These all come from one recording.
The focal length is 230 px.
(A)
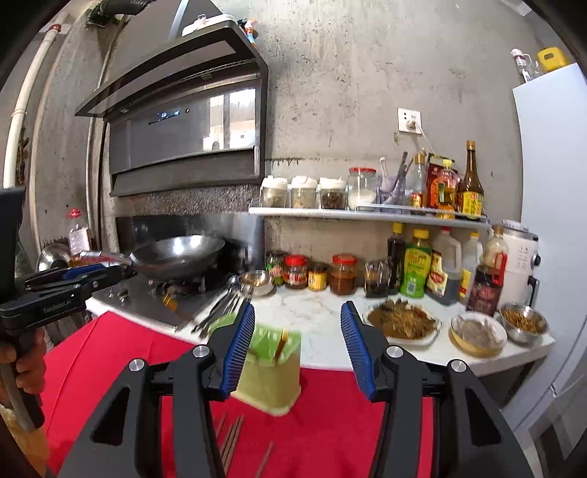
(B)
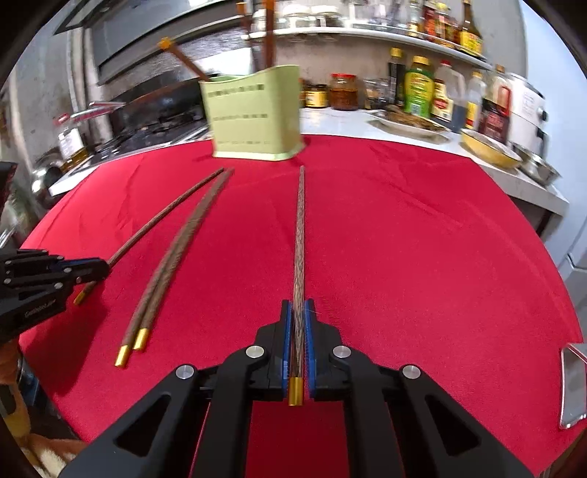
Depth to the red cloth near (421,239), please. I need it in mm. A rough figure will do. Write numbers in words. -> One hundred seventy-four millimetres
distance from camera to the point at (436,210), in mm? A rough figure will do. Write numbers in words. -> Two hundred four millimetres
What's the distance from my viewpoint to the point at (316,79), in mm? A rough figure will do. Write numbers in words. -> Six hundred twenty-five millimetres
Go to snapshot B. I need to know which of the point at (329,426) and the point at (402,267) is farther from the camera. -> The point at (402,267)
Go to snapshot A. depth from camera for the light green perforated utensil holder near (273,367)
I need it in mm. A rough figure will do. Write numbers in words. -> Two hundred eighty-two millimetres
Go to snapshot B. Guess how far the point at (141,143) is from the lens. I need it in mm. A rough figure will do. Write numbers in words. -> Five hundred twenty-three millimetres
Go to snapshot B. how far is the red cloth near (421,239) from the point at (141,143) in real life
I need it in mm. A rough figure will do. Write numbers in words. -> Seven hundred fifty-nine millimetres
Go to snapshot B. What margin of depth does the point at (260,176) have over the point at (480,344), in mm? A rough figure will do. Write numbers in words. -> One hundred sixty-five millimetres
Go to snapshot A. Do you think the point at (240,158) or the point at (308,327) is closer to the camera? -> The point at (308,327)
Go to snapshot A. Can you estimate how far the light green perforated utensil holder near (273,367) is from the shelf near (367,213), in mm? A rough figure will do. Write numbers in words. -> Four hundred ninety-six millimetres
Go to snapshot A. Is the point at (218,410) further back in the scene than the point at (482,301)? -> No
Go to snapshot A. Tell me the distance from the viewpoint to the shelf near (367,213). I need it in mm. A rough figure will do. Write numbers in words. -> Six hundred twenty-five millimetres
